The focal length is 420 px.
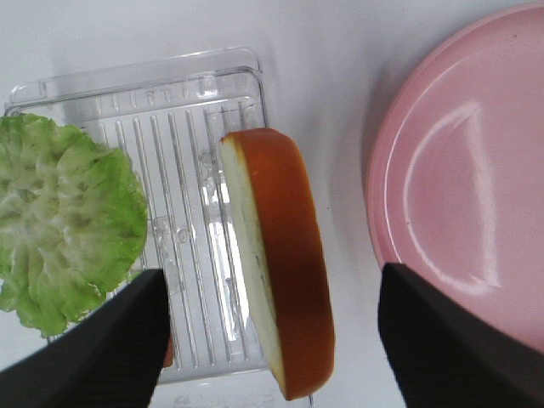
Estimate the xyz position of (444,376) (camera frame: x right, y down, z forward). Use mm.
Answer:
(34, 37, 82)

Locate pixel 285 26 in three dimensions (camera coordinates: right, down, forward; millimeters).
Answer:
(9, -96, 256)

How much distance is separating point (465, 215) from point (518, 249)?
1.50 inches

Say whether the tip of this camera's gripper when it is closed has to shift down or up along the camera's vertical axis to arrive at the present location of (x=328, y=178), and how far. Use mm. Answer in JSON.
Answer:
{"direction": "up", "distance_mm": 36}

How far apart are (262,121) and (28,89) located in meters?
0.15

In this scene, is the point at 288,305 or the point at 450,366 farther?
the point at 288,305

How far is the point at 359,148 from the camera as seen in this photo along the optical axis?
0.26 metres

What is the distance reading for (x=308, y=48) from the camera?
25.7 cm

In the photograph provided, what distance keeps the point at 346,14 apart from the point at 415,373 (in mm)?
216

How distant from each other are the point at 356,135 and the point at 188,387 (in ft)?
0.63

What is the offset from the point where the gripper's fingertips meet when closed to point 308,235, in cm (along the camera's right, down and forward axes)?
(1.2, -1.6, 0.7)

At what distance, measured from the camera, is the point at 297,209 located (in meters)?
0.13

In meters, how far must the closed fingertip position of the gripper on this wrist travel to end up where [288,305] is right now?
0.01

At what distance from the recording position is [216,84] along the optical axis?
25.9cm

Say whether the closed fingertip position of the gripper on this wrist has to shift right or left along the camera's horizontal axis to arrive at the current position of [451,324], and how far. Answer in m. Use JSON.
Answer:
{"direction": "right", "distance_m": 0.036}

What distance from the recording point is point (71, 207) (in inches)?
9.48

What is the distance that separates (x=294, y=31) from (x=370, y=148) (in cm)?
8.5

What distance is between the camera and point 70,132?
239mm

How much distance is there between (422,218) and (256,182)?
0.16 metres

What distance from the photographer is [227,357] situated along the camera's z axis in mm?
269

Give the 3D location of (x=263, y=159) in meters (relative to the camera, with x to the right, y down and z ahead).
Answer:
(-0.002, -0.008, 0.132)

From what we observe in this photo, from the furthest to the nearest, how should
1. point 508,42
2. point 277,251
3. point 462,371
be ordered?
point 508,42 → point 277,251 → point 462,371

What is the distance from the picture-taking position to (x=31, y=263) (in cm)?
20.7

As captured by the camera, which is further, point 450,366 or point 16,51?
point 16,51

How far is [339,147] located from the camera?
0.854 ft

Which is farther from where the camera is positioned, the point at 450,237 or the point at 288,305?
the point at 450,237

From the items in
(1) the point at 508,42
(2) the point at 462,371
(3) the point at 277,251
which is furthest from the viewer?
(1) the point at 508,42
